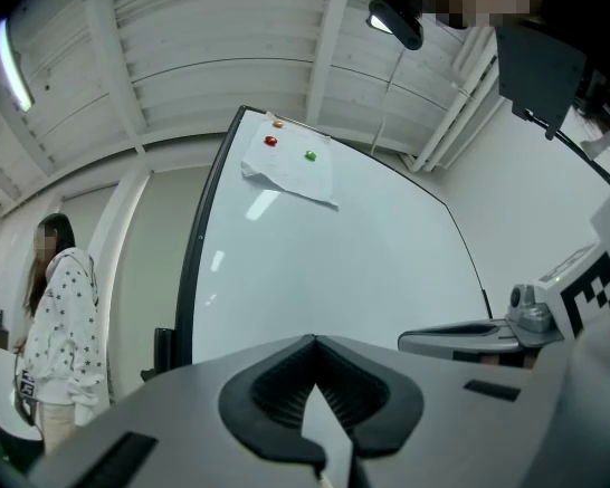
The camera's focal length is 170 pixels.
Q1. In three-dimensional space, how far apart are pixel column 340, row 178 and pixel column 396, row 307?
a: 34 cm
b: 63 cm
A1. a

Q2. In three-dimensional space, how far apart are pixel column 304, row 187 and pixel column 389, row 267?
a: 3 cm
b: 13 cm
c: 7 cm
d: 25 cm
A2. d

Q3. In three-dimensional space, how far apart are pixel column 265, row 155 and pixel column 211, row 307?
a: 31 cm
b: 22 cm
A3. a

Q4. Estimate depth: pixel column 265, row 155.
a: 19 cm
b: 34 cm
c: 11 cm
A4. b

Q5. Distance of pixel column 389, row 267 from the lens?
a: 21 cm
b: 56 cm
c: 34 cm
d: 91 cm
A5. c

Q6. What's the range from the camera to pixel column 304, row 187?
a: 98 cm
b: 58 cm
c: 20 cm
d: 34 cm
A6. d

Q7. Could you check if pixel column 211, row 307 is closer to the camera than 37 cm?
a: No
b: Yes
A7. b

